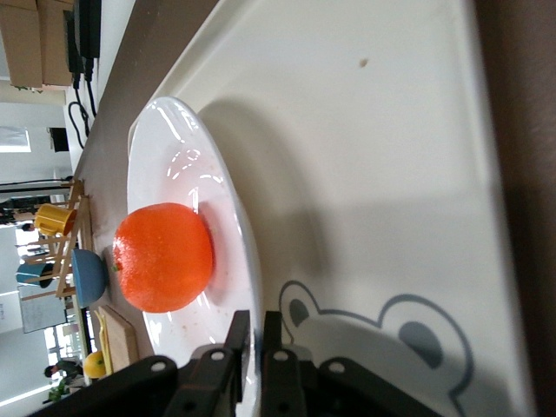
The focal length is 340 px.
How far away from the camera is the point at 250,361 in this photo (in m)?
0.157

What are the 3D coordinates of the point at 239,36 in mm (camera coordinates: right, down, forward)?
(-23, -97, 186)

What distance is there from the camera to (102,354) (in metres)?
0.832

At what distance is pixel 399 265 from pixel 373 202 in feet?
0.081

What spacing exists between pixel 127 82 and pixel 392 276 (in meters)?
0.389

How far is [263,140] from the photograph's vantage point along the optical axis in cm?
18.0

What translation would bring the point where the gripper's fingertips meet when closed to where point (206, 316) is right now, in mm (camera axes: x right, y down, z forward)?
(-45, 20, 88)

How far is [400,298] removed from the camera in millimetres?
121

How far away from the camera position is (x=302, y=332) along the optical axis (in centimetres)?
17.2

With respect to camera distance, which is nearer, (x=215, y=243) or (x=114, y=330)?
(x=215, y=243)

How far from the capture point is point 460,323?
0.336 ft

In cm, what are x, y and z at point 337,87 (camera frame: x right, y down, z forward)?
(2.3, -4.9, 13.4)

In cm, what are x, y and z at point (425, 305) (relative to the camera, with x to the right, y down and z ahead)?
(4.9, 3.2, 11.3)

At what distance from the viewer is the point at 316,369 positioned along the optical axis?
115mm

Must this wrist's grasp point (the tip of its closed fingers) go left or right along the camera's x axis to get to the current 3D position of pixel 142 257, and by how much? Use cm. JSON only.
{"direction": "left", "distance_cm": 6.8}

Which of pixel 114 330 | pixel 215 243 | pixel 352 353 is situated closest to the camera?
pixel 352 353

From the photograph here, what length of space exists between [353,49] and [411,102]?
0.111 feet

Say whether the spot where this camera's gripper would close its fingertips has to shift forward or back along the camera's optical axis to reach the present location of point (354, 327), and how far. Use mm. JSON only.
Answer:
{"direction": "back", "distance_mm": 22}

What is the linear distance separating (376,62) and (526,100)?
1.97 inches

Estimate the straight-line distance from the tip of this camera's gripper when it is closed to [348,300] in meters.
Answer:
0.050

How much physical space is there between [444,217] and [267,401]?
0.244 ft

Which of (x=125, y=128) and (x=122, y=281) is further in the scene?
(x=125, y=128)

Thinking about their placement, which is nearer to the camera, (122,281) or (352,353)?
(352,353)

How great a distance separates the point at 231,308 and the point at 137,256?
0.225ft

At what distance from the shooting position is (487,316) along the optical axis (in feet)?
0.312

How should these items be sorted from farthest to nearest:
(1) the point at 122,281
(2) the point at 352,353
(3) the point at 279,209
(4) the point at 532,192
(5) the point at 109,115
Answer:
(5) the point at 109,115 → (1) the point at 122,281 → (3) the point at 279,209 → (2) the point at 352,353 → (4) the point at 532,192

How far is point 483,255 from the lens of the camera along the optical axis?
0.094 m
